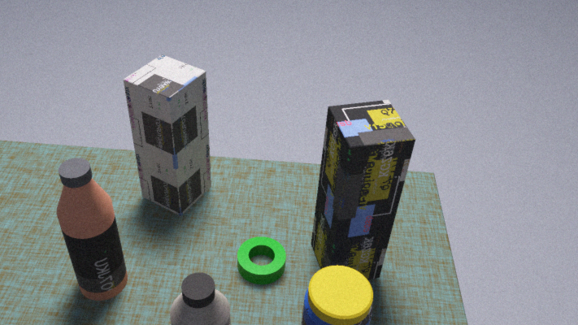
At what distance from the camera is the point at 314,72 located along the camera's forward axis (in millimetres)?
2476

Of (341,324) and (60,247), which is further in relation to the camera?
(60,247)

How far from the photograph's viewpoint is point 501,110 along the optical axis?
233.1 centimetres

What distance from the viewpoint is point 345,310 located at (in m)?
0.488

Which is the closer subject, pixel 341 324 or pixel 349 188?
pixel 341 324

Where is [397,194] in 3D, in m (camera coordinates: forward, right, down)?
(0.587, 0.113, 0.034)

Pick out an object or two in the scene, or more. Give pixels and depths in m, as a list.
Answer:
- bottle (201, 322): 0.501 m
- jar (335, 317): 0.484 m
- box (170, 132): 0.647 m

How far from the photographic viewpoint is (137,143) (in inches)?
27.35

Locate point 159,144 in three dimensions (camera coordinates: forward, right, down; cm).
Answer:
(67.1, -15.8, -2.2)

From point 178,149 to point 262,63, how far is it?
1890 millimetres

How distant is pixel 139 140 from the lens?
2.260ft

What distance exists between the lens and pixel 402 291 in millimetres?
669

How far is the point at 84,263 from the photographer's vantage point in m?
0.589

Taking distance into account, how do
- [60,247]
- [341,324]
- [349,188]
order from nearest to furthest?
[341,324] → [349,188] → [60,247]

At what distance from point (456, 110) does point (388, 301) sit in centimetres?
178.8

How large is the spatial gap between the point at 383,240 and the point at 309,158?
1.401 metres

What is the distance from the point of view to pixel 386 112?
22.45 inches

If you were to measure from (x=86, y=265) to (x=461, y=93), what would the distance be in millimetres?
2094
